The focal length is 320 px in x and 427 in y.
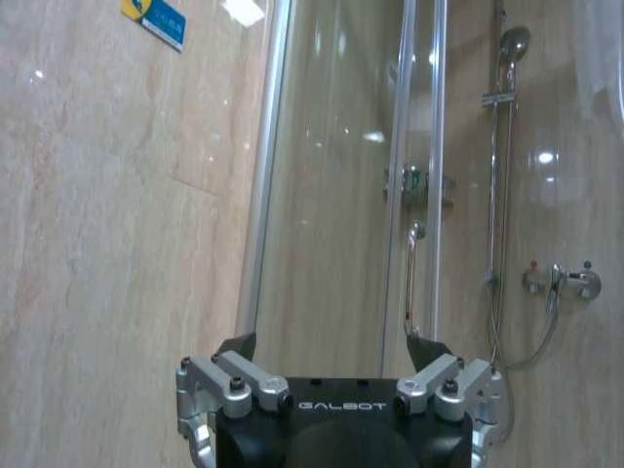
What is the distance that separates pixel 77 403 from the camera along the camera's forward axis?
1.762ft

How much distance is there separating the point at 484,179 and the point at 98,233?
1.287 meters

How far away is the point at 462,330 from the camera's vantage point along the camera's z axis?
123.9 cm

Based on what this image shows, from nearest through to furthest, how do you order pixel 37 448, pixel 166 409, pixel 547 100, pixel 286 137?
1. pixel 37 448
2. pixel 166 409
3. pixel 286 137
4. pixel 547 100

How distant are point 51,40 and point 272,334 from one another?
0.574 metres

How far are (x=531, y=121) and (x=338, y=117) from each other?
2.957 ft

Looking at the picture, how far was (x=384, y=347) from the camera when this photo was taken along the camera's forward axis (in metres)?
0.553

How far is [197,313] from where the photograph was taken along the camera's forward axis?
2.293 ft

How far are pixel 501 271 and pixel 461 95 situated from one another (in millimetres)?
601

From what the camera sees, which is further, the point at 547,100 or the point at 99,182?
the point at 547,100

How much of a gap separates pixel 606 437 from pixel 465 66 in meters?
1.123

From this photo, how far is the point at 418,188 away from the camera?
581mm

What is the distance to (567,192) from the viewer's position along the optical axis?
1.099 metres

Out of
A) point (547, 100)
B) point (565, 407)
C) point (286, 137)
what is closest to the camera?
point (286, 137)

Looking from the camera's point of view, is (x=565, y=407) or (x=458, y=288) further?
(x=458, y=288)

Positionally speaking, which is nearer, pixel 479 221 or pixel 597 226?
pixel 597 226

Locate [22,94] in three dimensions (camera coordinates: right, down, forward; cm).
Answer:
(-47.1, -16.4, 49.3)

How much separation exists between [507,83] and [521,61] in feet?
0.282

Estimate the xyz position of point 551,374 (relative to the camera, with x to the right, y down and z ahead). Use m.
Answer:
(0.762, 0.352, 1.049)

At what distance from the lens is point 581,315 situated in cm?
102.9

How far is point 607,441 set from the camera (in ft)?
3.104

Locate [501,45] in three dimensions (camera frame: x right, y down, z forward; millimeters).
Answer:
(730, -571, 1288)

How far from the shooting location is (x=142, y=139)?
623 mm
